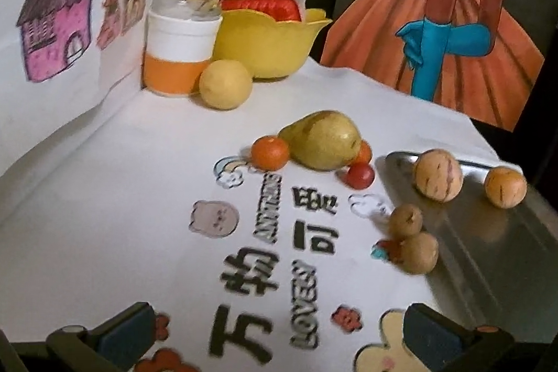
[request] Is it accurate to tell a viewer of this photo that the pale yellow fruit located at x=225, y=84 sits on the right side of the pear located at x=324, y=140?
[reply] no
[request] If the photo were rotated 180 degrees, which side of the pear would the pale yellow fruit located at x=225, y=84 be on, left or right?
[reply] right
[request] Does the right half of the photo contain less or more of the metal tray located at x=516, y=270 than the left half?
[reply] more
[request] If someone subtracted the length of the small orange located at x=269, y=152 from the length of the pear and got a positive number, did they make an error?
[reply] no
